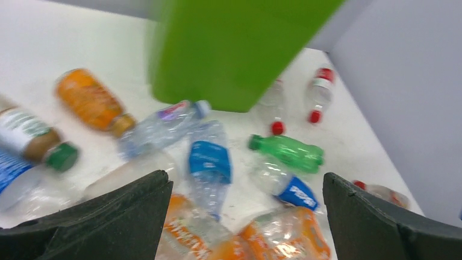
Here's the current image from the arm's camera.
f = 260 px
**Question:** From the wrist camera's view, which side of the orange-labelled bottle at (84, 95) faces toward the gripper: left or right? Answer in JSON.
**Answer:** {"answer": "right"}

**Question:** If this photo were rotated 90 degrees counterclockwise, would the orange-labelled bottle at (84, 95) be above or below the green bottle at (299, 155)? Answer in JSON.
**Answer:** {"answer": "below"}

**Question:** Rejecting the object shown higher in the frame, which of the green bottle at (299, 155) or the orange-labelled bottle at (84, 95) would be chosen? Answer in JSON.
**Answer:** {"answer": "the green bottle"}

